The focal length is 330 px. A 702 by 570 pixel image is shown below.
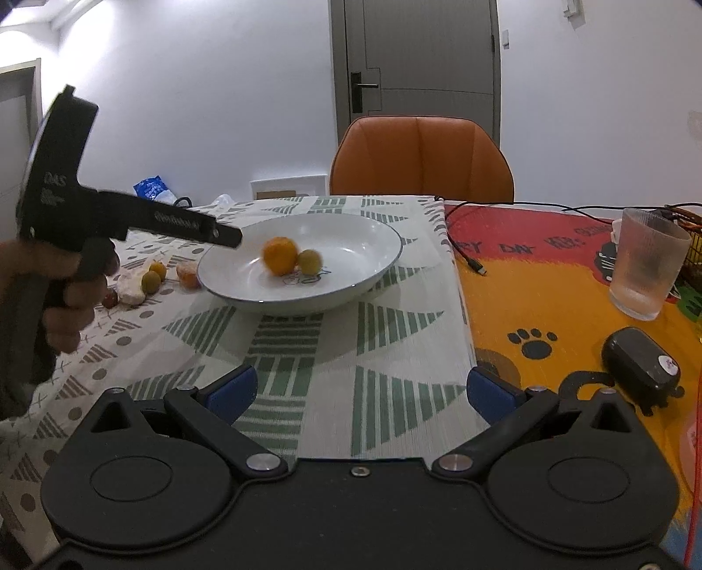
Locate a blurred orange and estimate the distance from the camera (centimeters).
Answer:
(279, 256), 32.3 centimeters

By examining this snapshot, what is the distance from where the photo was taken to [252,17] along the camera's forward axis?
128.1 cm

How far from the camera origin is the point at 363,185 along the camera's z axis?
776mm

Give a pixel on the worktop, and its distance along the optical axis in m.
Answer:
(394, 333), 0.252 m

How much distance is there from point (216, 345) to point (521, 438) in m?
0.24

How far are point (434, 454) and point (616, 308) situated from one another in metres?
0.26

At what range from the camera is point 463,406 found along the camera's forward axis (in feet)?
0.60

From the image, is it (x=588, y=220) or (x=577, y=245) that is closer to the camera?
(x=577, y=245)

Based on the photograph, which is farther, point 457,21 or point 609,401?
point 457,21

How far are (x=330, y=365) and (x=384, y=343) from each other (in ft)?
0.15

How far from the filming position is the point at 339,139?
1641 mm

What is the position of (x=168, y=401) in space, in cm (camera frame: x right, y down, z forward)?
(-5.2, 3.1, 7.4)

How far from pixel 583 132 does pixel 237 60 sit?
5.699 ft

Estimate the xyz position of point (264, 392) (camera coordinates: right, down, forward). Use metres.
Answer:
(-0.065, 0.069, 0.206)

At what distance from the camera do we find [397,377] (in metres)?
0.21

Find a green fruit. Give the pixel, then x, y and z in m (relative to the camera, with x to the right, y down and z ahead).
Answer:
(309,261), at (-0.050, -0.027, 0.322)

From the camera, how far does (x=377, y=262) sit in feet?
1.04

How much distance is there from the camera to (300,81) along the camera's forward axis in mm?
1487

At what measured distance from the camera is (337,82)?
1.48 metres

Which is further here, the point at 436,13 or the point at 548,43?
the point at 436,13

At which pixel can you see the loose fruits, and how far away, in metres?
(153, 278), 0.328 metres

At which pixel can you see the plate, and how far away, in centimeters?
(377, 236), 34.9 centimeters
